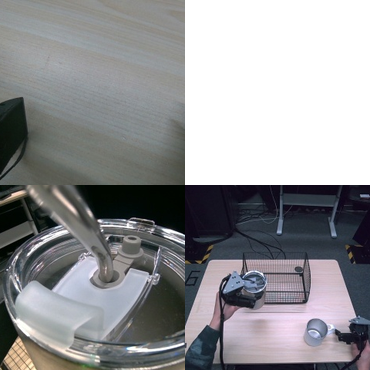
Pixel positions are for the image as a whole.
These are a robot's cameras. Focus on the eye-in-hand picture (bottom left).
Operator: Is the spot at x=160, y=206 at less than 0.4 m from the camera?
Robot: No
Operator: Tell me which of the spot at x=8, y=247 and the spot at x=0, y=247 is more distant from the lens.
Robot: spot at x=8, y=247
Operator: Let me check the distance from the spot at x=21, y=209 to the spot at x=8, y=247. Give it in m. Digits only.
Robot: 0.55
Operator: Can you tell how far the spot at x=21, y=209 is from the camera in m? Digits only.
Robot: 1.82
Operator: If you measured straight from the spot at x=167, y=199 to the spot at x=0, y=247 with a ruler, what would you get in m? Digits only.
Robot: 1.74
